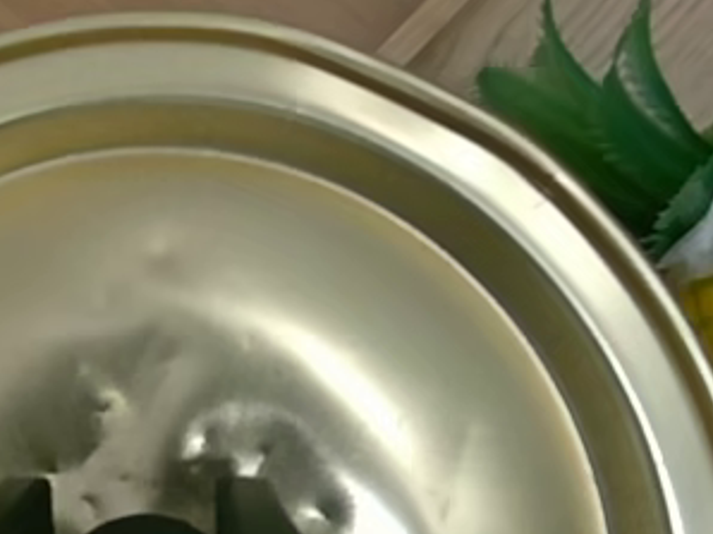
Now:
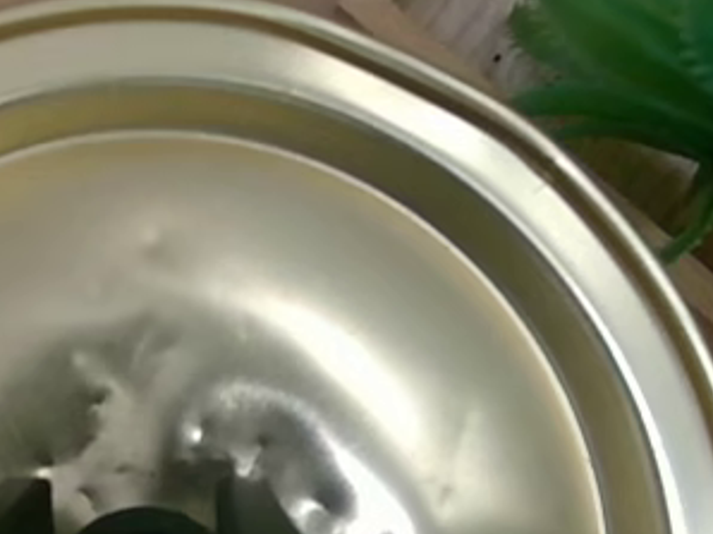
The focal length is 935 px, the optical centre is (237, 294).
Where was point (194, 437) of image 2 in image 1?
[197, 445]
